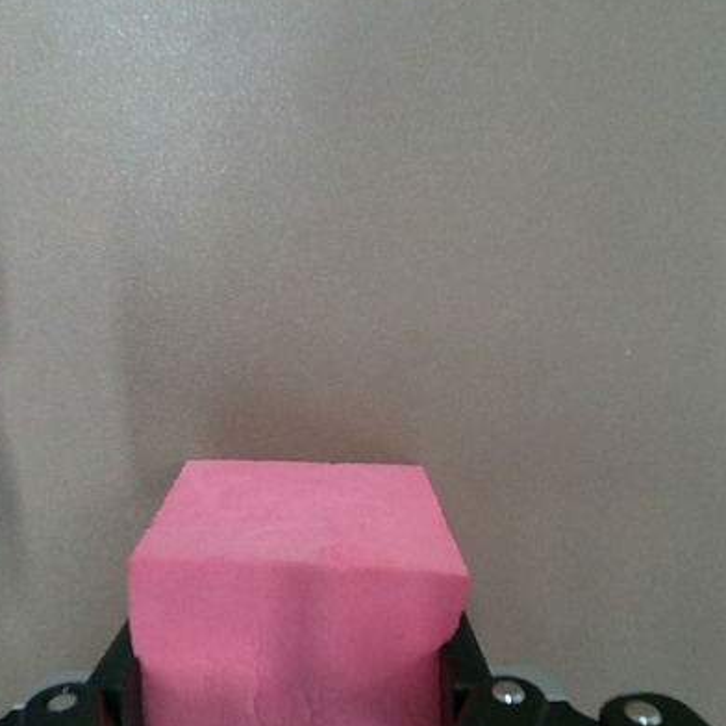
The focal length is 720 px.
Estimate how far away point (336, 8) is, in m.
0.167
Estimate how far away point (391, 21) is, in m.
0.168
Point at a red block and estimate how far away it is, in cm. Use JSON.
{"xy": [299, 591], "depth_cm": 11.9}
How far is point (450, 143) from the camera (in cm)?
17.3
